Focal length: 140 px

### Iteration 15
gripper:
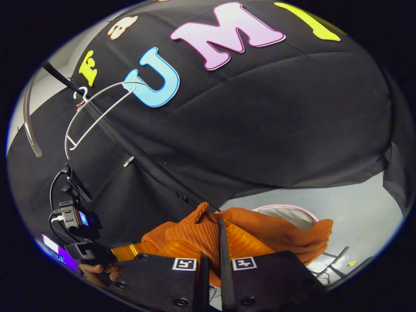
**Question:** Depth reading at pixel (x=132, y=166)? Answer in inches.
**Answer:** 37.0

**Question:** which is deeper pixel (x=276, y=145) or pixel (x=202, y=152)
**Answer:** pixel (x=202, y=152)

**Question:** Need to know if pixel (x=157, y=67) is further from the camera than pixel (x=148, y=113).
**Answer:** No.


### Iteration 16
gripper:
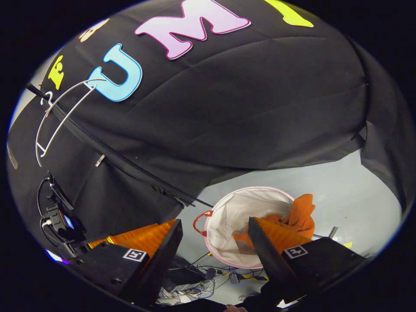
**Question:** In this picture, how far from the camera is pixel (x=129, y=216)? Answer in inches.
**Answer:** 39.7


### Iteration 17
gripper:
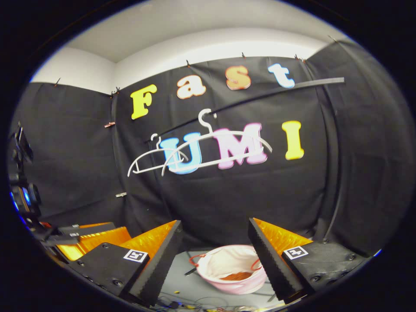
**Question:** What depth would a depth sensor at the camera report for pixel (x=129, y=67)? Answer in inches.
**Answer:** 49.9

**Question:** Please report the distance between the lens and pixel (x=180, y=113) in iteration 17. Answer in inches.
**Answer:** 38.5

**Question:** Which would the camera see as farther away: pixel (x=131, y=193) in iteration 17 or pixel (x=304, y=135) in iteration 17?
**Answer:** pixel (x=131, y=193) in iteration 17

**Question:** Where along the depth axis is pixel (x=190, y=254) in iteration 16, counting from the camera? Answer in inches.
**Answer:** 34.6

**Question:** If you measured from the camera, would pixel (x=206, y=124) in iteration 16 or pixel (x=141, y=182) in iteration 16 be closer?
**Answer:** pixel (x=206, y=124) in iteration 16

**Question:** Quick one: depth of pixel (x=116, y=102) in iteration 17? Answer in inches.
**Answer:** 40.6

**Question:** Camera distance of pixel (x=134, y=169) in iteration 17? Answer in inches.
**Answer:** 41.3

